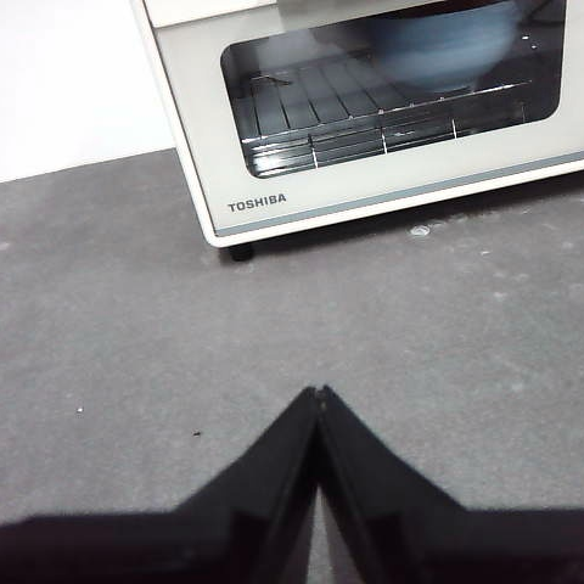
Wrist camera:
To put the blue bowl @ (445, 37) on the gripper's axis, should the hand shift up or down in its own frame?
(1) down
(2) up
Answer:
(2) up
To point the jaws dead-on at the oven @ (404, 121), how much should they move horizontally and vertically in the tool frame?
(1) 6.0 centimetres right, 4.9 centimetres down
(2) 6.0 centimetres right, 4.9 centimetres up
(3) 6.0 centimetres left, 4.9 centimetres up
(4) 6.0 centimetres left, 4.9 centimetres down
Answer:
(2) 6.0 centimetres right, 4.9 centimetres up
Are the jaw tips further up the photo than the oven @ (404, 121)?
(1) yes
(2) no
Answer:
(2) no
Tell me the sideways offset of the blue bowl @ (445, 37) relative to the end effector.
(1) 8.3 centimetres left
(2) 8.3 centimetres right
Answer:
(2) 8.3 centimetres right
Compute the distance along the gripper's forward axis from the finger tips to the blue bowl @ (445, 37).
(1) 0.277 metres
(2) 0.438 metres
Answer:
(1) 0.277 metres
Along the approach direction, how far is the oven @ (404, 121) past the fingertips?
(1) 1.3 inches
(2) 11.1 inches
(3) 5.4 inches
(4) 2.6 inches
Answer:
(2) 11.1 inches
